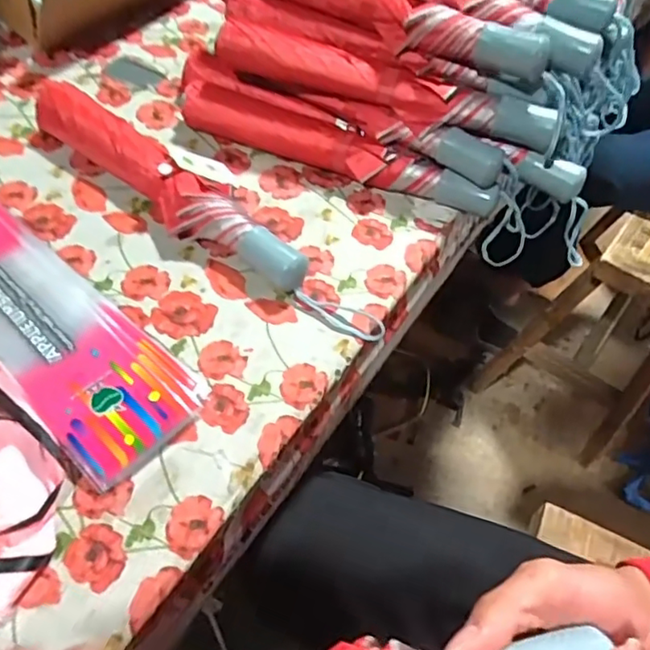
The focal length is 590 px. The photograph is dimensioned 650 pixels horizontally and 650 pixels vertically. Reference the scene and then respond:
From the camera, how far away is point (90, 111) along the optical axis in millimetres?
588

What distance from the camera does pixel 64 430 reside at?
1.373 ft

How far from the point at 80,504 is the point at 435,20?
501 mm

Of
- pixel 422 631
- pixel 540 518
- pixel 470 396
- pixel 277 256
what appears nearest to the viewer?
pixel 422 631

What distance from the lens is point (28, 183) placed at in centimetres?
57.6

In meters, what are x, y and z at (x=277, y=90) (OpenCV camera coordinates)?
(-0.049, -0.243, 0.609)

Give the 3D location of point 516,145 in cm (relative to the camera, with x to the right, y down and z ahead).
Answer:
(18.2, -17.1, 55.8)

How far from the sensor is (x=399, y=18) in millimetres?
537

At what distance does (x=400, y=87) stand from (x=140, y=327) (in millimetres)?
325

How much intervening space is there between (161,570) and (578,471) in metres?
1.067

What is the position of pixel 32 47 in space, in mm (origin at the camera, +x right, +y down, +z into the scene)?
(-349, -331, 701)

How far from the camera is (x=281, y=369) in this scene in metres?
0.477

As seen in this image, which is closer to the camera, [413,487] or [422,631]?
[422,631]

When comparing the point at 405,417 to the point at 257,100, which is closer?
the point at 257,100

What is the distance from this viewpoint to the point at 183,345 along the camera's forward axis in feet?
1.590

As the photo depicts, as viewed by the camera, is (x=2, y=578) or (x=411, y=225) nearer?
(x=2, y=578)

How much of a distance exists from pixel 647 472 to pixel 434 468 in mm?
450

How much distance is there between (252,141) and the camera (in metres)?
0.617

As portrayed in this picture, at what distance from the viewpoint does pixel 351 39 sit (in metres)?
0.575

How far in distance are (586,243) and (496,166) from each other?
1.164 m

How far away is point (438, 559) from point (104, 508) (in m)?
0.252

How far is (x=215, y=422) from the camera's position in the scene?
1.466 feet

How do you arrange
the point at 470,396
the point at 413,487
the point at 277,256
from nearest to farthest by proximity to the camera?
the point at 277,256, the point at 413,487, the point at 470,396
